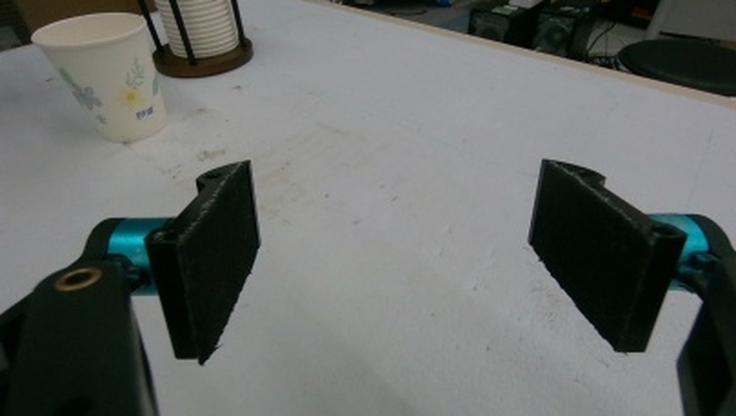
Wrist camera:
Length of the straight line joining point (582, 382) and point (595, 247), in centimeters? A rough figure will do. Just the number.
11
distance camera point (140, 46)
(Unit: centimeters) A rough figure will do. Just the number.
28
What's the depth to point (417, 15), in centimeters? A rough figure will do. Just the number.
256
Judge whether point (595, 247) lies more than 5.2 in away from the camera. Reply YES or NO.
NO
